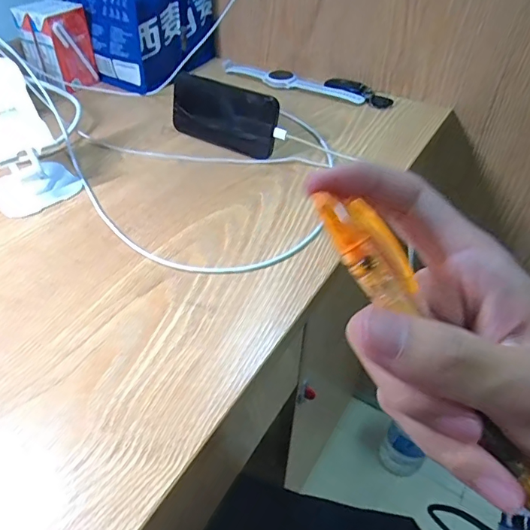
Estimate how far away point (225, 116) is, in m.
0.540
